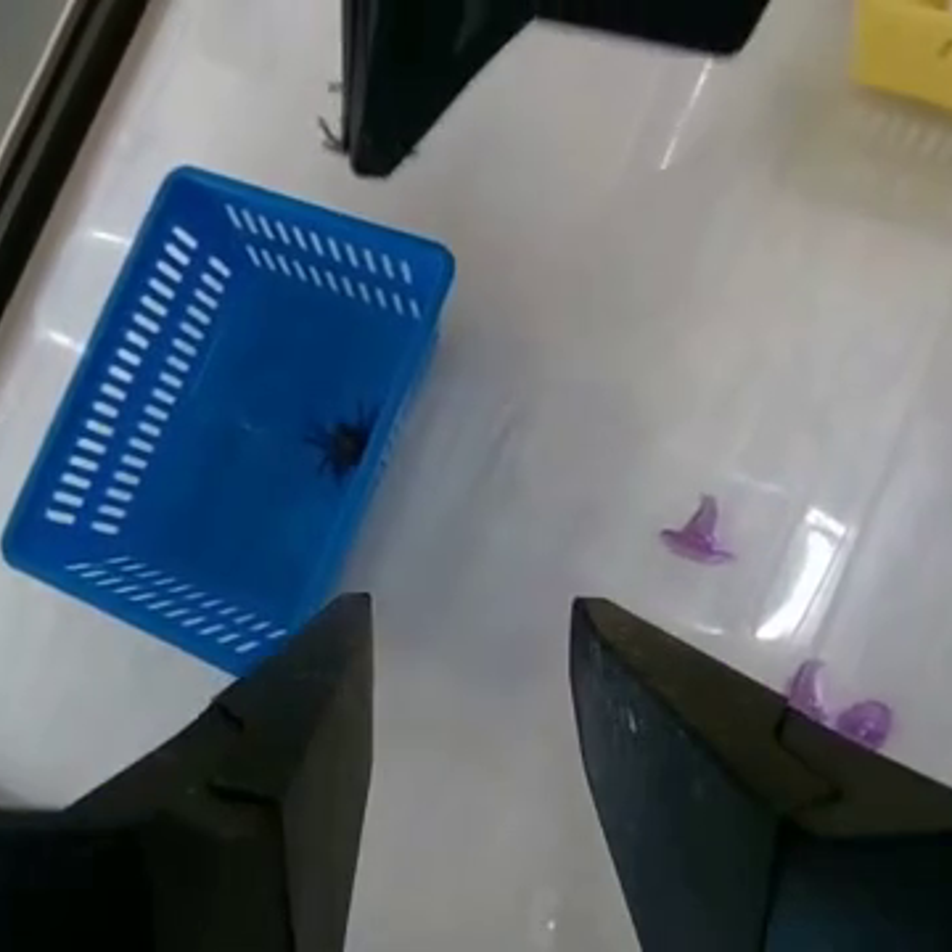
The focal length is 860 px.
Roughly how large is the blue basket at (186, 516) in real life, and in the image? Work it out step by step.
Actual size ≈ 15.2 cm
Opposite edges: (139, 624), (324, 209)
Size in pixels = sqrt((324 - 139)^2 + (624 - 209)^2) = 454 px
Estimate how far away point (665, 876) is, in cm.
7.8
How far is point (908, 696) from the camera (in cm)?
27.9
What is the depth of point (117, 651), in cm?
34.2
